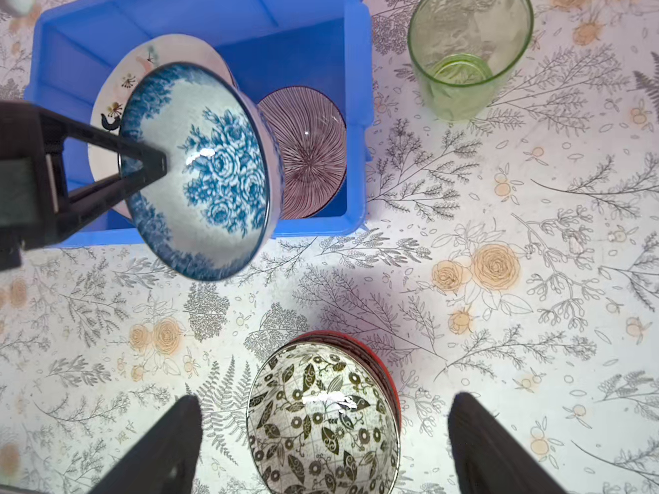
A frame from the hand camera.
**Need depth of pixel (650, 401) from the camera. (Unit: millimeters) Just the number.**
269

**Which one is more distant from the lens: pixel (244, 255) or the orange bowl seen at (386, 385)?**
orange bowl seen at (386, 385)

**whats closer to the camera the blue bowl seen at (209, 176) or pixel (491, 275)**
blue bowl seen at (209, 176)

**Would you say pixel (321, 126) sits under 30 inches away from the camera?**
yes

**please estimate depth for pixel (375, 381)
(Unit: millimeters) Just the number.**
236

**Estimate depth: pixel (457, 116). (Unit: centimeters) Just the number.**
29.4

